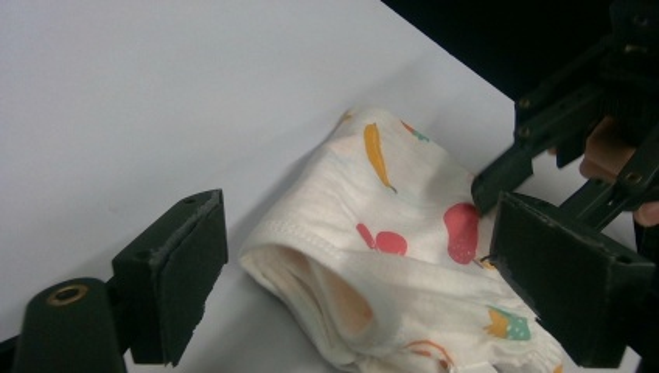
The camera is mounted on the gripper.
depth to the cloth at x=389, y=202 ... 0.176 metres
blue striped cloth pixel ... Not found
